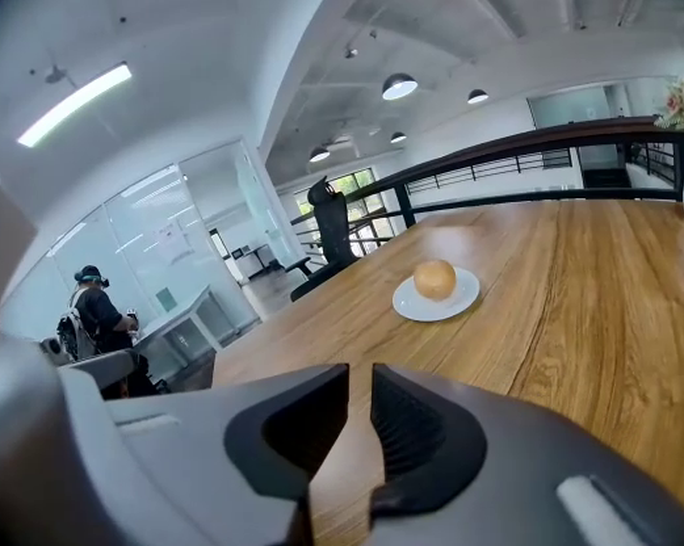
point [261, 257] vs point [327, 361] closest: point [327, 361]
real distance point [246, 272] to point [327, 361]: 571 cm
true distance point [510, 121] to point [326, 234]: 596 cm
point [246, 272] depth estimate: 536 cm
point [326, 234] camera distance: 158 cm
